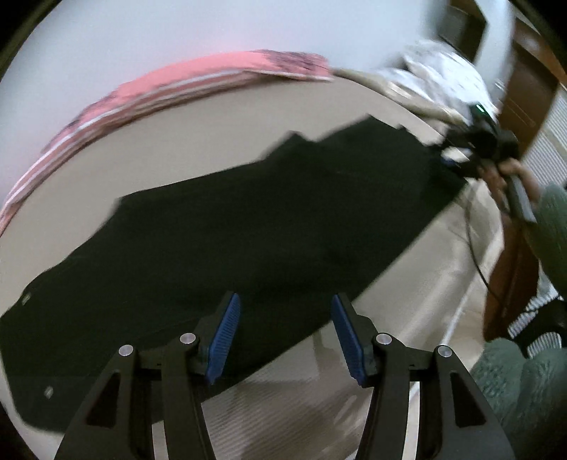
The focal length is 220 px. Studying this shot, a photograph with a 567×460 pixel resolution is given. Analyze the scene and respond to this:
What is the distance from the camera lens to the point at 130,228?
0.672 ft

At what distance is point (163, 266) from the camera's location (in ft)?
0.638

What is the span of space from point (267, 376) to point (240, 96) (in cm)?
49.1

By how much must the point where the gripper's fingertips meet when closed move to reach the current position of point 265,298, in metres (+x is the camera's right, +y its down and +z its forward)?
(-0.016, 0.017, 0.059)

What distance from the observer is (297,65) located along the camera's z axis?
423 millimetres

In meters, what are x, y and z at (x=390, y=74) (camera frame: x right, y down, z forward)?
(0.454, -0.711, 0.646)

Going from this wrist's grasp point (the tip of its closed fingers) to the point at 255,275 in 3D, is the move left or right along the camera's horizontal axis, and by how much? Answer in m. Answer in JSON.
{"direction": "left", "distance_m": 0.027}

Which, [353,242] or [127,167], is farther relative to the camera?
[127,167]

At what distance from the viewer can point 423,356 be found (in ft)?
0.217

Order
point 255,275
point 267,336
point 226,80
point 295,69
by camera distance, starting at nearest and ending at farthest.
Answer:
point 267,336
point 255,275
point 226,80
point 295,69

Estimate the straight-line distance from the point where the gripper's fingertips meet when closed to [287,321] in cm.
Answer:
6.1

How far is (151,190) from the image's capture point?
224 mm

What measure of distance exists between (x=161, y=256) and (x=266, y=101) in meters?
0.366

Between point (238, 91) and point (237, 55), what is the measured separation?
0.098m

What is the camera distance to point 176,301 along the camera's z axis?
180 mm

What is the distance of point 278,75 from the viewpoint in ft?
1.382

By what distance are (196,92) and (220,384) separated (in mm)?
499

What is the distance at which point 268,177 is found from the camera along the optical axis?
26.7 cm

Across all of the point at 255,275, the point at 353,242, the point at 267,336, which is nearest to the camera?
the point at 267,336

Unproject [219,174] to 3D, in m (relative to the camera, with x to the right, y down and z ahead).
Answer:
(-0.081, -0.083, 0.259)

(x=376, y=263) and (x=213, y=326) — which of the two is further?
(x=376, y=263)

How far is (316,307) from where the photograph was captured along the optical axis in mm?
189

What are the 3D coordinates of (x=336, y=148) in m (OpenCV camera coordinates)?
(0.083, -0.146, 0.318)

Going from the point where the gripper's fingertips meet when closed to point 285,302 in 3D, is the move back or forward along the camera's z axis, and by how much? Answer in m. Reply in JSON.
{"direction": "forward", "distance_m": 0.059}

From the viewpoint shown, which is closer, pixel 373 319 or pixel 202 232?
pixel 373 319

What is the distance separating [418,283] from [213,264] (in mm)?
218

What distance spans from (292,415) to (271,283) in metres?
0.122
